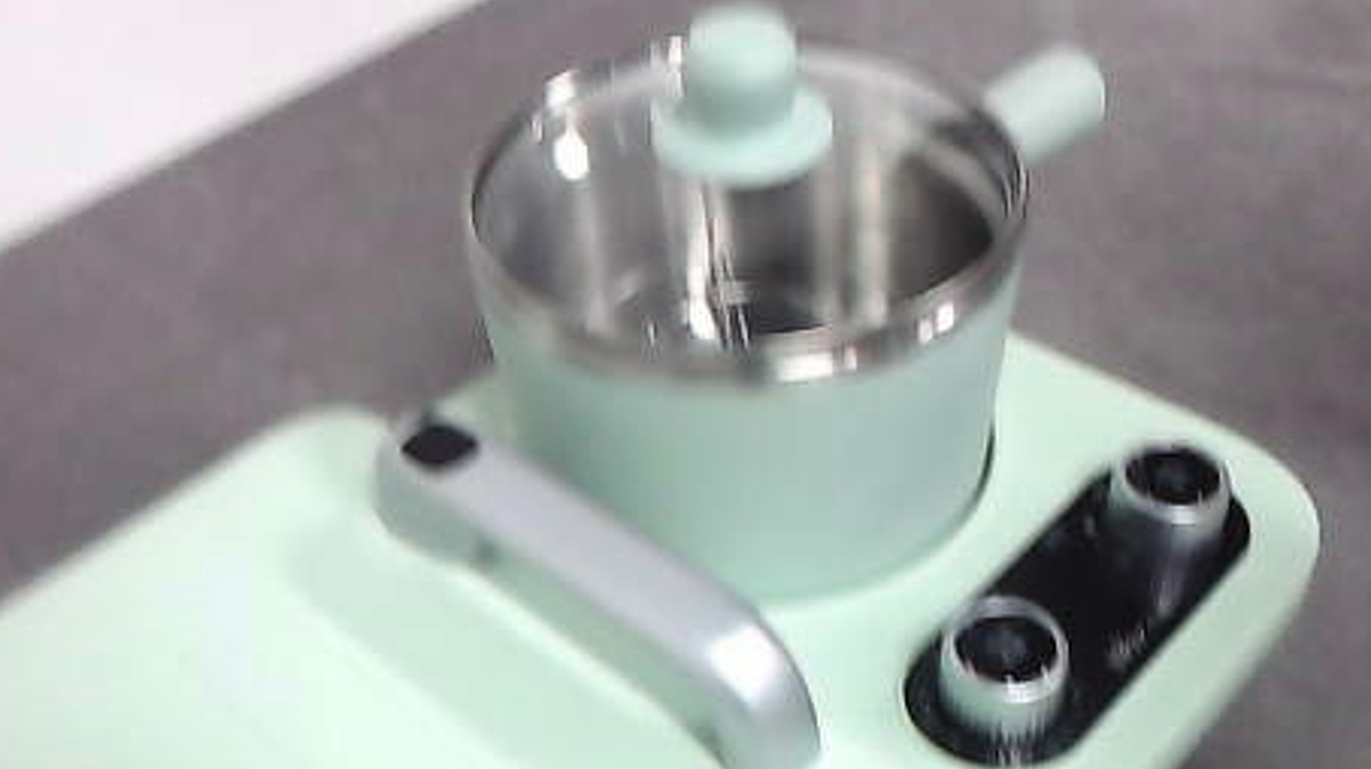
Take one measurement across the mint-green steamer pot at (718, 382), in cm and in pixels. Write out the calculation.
Physical size ≈ 15.7 cm
Edges: (473, 176), (999, 351)
Size in the image = √((999 − 473)² + (351 − 176)²) = 554 px
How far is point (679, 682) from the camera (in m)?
0.333
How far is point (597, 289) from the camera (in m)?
0.422
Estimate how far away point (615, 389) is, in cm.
34.8
